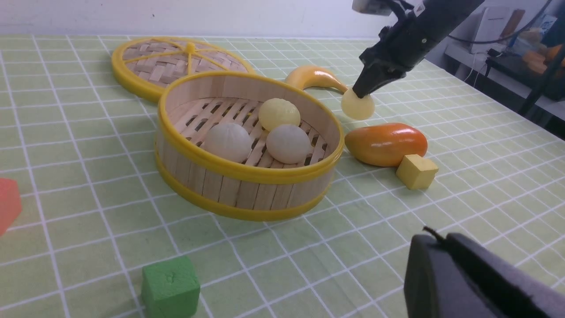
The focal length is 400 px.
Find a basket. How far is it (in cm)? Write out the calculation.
Pixel: (259, 189)
Opposite edges: (158, 123), (333, 170)
Size in pixels = √((333 − 158)² + (170 − 123)²) = 181 px
Physical size ≈ 19.5 cm
Distance = focal length × physical size ÷ size in pixels = 400 × 19.5 ÷ 181 = 43.1 cm
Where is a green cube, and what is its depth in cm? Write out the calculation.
Pixel: (171, 285)
Opposite edges: (142, 298), (198, 282)
Size in pixels = √((198 − 142)² + (298 − 282)²) = 58 px
Physical size ≈ 4.6 cm
Distance = focal length × physical size ÷ size in pixels = 400 × 4.6 ÷ 58 = 31.7 cm
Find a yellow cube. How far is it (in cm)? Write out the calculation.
Pixel: (416, 170)
Opposite edges: (400, 164), (432, 180)
Size in pixels = √((432 − 400)² + (180 − 164)²) = 36 px
Physical size ≈ 4.9 cm
Distance = focal length × physical size ÷ size in pixels = 400 × 4.9 ÷ 36 = 54.4 cm
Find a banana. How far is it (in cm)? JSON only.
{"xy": [309, 75], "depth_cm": 69.5}
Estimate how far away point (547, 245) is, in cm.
54.1
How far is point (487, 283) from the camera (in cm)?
9.2
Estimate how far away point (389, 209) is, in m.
0.514
